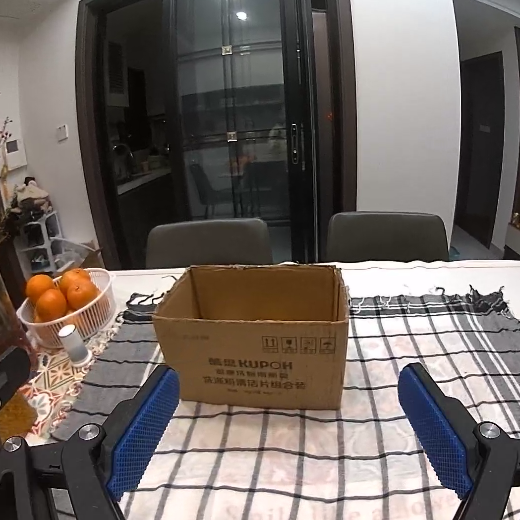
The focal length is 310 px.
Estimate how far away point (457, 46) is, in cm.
107.6
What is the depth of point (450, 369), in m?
0.440
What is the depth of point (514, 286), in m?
0.656
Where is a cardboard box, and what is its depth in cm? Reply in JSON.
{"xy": [246, 335], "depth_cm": 33.9}
